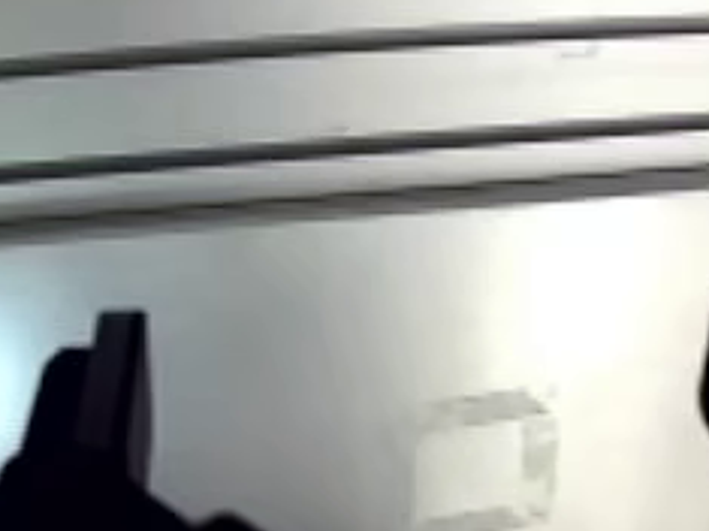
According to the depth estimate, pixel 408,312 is 56.8 centimetres from the camera.
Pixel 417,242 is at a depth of 54.9 centimetres.
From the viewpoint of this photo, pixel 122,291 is 53.5 centimetres away.
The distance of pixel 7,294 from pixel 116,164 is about 8.1 centimetres.
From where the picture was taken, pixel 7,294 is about 52.6 centimetres away.
